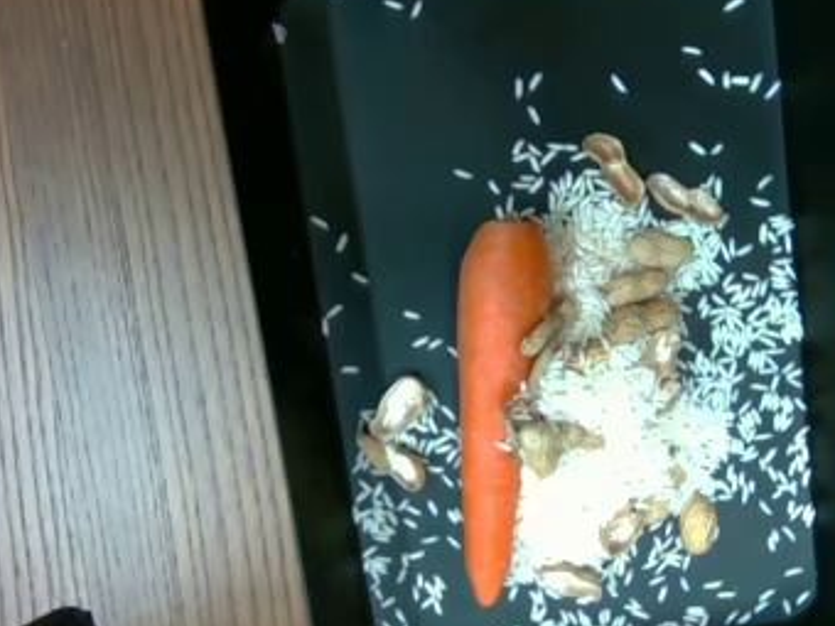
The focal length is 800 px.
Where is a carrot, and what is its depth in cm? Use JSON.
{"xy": [509, 281], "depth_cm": 25.5}
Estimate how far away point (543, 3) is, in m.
0.265
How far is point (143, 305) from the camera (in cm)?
29.1
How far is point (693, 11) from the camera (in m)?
0.263
